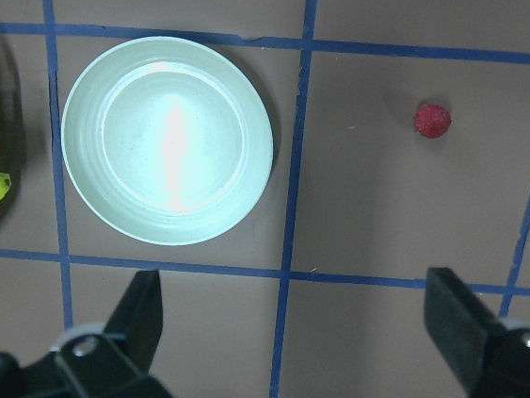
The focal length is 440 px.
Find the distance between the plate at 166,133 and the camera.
Approximately 42 centimeters.
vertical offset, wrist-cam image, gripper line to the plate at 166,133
Just 2 centimeters up.
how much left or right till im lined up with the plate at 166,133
11 centimeters left, more or less.
